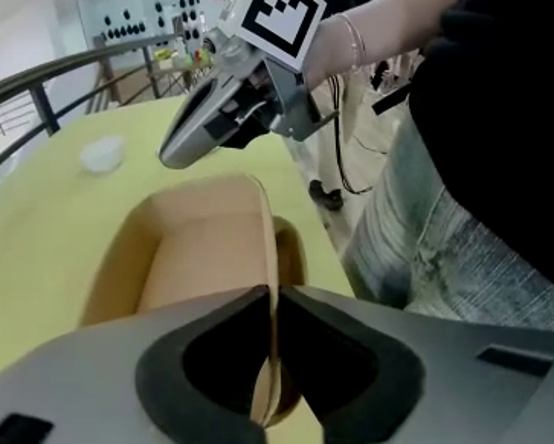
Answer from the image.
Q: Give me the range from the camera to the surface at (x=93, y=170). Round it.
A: The camera is 15 inches from the surface at (x=93, y=170).
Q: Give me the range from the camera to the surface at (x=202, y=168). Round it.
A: The camera is 15 inches from the surface at (x=202, y=168).
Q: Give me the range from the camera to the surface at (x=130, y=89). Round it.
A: The camera is 111 inches from the surface at (x=130, y=89).
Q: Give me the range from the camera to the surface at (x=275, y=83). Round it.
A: The camera is 6 inches from the surface at (x=275, y=83).
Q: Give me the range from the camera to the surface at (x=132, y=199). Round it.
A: The camera is 13 inches from the surface at (x=132, y=199).
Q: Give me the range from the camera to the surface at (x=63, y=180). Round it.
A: The camera is 15 inches from the surface at (x=63, y=180).
